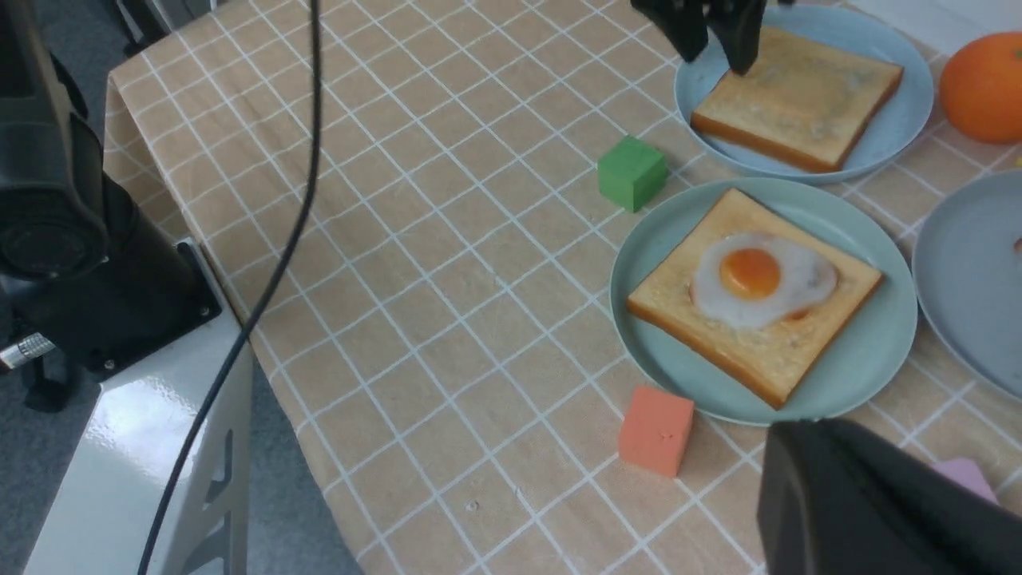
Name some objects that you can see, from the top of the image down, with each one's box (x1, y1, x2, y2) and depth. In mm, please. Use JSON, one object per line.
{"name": "orange fruit", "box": [938, 31, 1022, 144], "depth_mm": 504}
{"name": "green block", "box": [597, 136, 667, 212], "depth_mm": 518}
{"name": "gray plate", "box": [912, 170, 1022, 399], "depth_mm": 475}
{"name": "green plate", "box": [610, 178, 918, 426], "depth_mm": 449}
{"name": "bread slice", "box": [627, 188, 883, 409], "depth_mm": 442}
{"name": "fried egg", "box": [691, 232, 838, 330], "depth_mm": 463}
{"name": "orange block", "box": [618, 386, 695, 478], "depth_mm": 410}
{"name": "pink block", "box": [934, 458, 998, 504], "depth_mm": 374}

